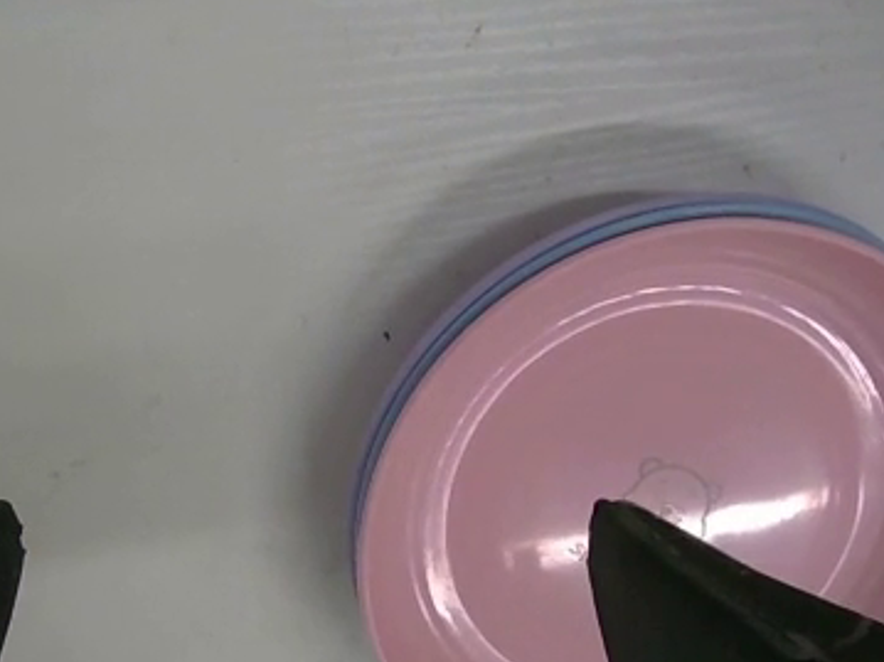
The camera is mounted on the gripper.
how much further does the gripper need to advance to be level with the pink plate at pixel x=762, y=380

11.0 centimetres

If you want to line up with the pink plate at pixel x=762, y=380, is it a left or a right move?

right

